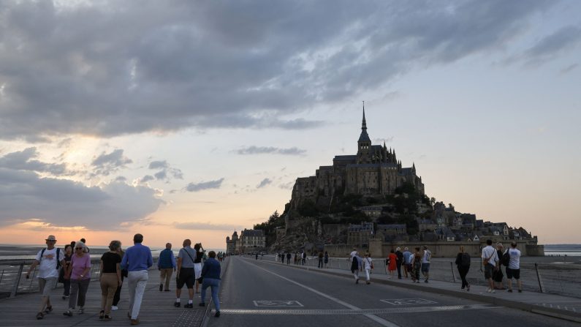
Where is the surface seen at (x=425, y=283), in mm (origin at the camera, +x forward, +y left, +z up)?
(20500, -6025, -5341)

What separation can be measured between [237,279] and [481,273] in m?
21.8

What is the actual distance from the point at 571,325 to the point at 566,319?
776 millimetres

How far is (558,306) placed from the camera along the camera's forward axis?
38.5ft

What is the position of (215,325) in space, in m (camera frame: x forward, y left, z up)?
(9.87, 1.61, -3.46)

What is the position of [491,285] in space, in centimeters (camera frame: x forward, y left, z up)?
(1562, -683, -415)

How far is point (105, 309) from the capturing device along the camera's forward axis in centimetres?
937

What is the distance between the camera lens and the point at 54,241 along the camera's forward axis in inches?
447

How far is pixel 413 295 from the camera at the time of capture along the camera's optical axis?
54.0ft

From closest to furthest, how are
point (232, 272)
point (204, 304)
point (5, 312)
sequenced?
point (5, 312), point (204, 304), point (232, 272)

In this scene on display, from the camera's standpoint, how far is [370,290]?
1861 centimetres

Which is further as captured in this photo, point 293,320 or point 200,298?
point 200,298

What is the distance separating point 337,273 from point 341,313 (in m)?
19.4

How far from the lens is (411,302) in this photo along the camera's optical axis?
14.2 meters

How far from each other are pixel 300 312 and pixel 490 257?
7.83m

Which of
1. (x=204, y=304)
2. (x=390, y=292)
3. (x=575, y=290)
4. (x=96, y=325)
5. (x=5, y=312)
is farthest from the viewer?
(x=390, y=292)

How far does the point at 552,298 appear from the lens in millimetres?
13672

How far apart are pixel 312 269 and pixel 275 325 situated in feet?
99.9

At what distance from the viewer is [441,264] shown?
2906 cm

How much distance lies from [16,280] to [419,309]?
11.9 meters

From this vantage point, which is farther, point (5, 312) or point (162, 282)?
point (162, 282)

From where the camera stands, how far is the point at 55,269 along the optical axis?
1086cm

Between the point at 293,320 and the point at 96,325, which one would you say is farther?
the point at 293,320
